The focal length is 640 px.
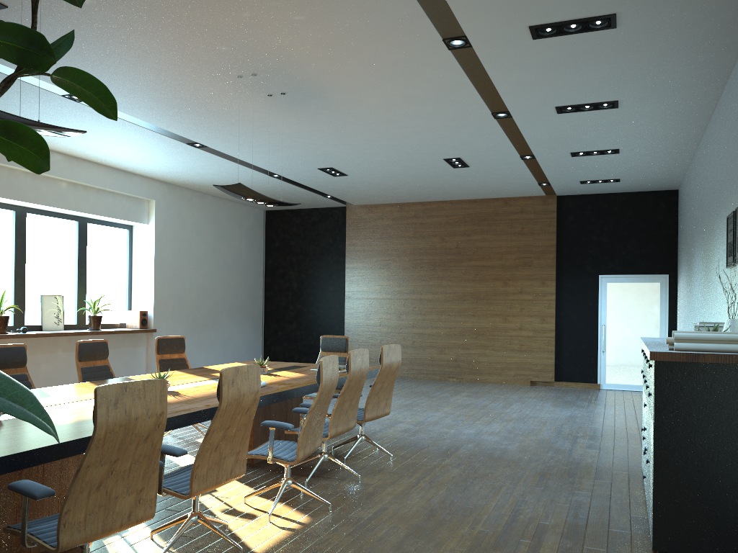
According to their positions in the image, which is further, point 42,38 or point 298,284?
point 298,284

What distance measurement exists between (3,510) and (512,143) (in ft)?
23.7

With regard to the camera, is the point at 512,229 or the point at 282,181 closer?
the point at 282,181

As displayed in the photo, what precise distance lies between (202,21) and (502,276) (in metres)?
8.78

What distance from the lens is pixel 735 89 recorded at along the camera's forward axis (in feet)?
18.8

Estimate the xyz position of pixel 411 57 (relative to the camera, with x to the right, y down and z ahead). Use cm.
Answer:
(38, -222, 568)

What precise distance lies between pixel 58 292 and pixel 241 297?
4.46 metres

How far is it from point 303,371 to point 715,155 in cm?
505

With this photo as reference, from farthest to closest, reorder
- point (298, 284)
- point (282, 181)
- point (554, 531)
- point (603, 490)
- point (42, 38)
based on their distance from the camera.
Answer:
point (298, 284) → point (282, 181) → point (603, 490) → point (554, 531) → point (42, 38)

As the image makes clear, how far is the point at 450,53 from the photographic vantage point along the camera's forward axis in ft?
18.3

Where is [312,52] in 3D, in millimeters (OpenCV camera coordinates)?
(-498, -2228, 5616)

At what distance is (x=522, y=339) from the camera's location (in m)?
12.5

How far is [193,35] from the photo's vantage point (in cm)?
529

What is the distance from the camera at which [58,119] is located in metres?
7.73

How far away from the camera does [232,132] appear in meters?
8.20

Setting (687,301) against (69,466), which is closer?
(69,466)

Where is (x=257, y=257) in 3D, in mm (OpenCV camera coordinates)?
(-2543, -1110, 14582)

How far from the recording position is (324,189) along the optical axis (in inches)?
477

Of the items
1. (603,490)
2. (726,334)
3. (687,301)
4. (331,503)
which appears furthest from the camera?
(687,301)

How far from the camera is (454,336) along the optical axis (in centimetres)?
1303

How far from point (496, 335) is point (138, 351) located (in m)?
6.76

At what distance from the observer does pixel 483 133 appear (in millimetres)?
8108

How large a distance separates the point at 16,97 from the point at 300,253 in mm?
7938
